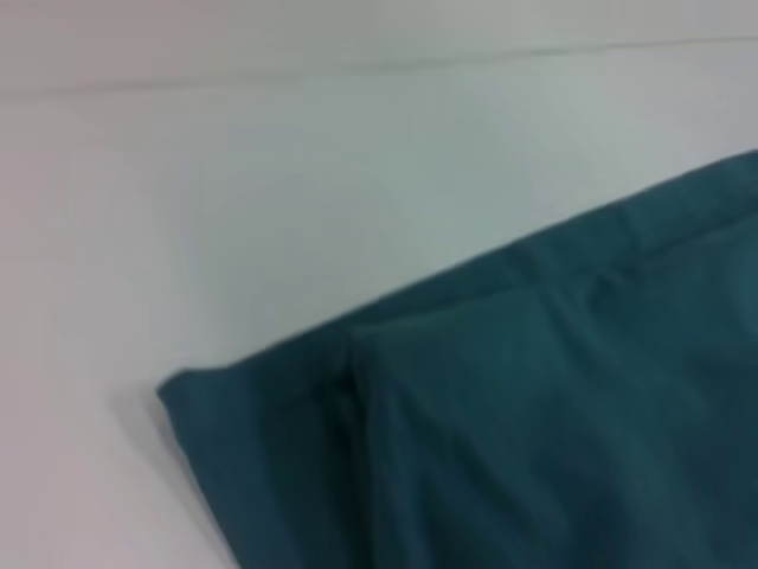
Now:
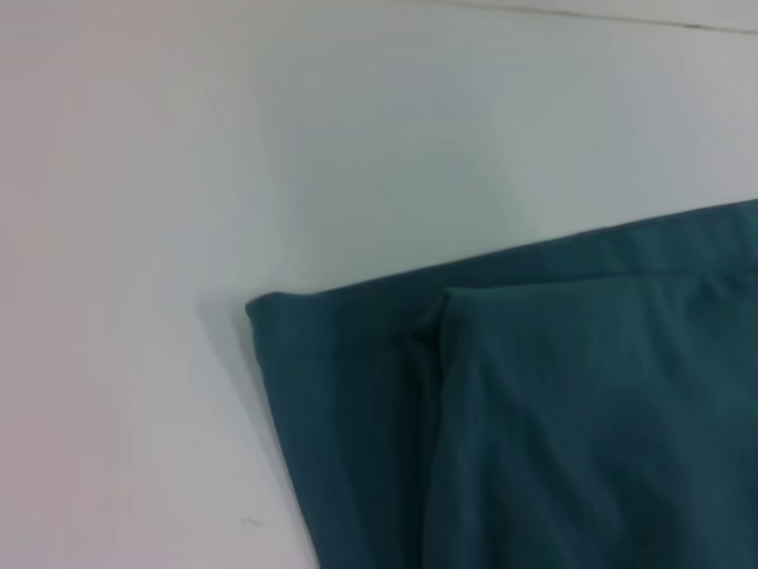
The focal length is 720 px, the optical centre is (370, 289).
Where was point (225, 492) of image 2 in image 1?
out of view
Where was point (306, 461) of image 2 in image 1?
[241, 530]
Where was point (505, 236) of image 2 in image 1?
[405, 272]
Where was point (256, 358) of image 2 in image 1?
[176, 439]
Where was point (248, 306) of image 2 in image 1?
[158, 389]
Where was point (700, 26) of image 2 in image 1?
[554, 48]
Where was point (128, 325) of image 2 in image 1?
[39, 434]
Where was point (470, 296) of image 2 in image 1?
[380, 335]
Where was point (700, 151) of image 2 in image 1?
[575, 159]
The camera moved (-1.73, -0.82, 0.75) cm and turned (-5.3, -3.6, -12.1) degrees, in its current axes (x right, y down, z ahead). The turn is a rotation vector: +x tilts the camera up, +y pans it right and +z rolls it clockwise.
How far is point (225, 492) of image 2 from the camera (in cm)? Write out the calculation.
In image 1: out of view, so can't triangulate
Estimated depth: about 21.1 cm
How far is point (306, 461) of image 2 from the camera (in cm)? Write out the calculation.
In image 1: (241, 530)
Lens distortion: small
With the camera's turn undone = (241, 530) rotated by (5.3, 3.6, 12.1) degrees = (251, 430)
Disparity in x = 251 - 306 = -55 px
Pixels from centre = 251 - 370 = -119 px
Depth = (focal length * move right - pixels from centre * move ahead) / disparity = (720 * (-1.73) - (-119) * 0.75) / (-55) = (-1245.6 - (-89.25)) / (-55) = -1156.35 / (-55) = 21.0 cm
